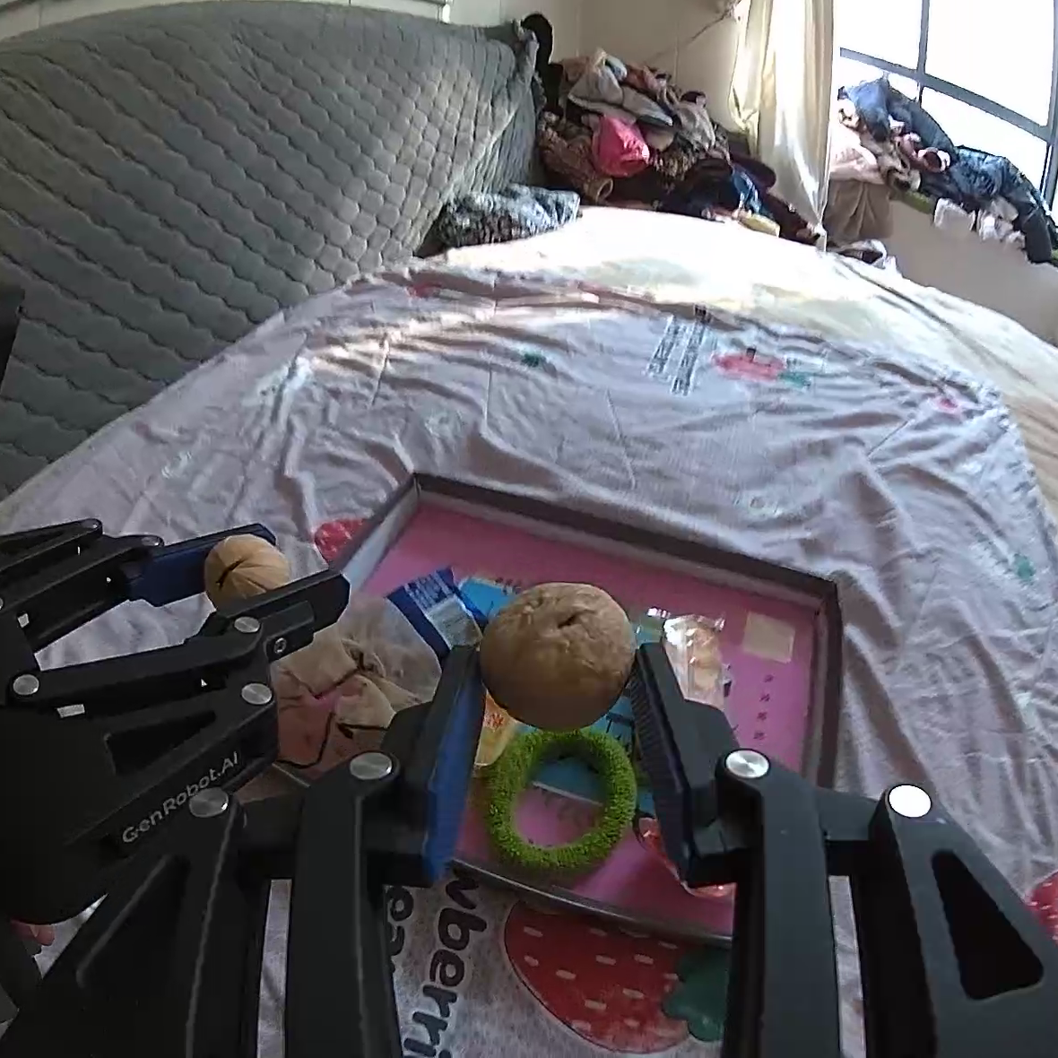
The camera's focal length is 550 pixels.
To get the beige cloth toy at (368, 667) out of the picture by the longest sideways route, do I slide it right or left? Right
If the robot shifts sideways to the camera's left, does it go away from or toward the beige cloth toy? Toward
